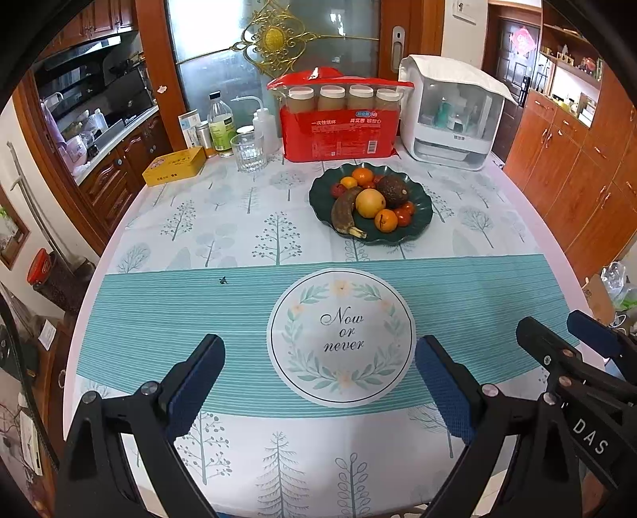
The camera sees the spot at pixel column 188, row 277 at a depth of 38 cm.
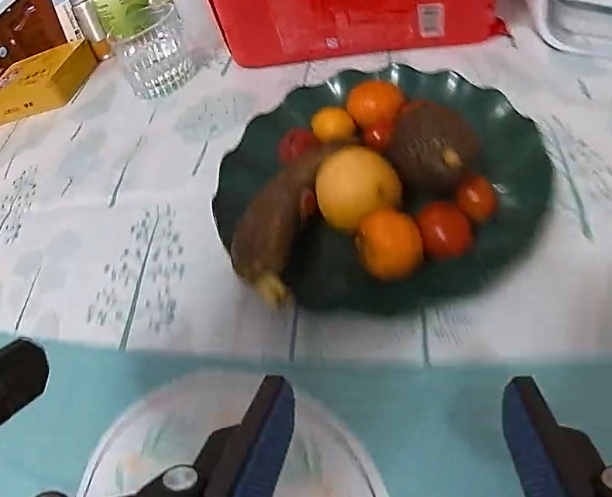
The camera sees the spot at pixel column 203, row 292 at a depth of 33 cm.
